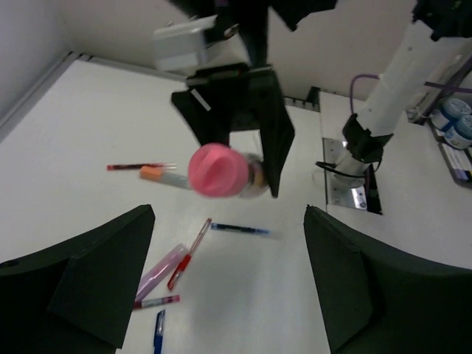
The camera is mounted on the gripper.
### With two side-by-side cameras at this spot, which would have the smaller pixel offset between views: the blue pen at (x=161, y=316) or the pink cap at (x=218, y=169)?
The blue pen

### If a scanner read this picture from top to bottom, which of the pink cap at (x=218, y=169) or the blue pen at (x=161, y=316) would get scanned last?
The blue pen

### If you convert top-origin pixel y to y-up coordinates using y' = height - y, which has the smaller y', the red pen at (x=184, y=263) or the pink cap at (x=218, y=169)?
The red pen

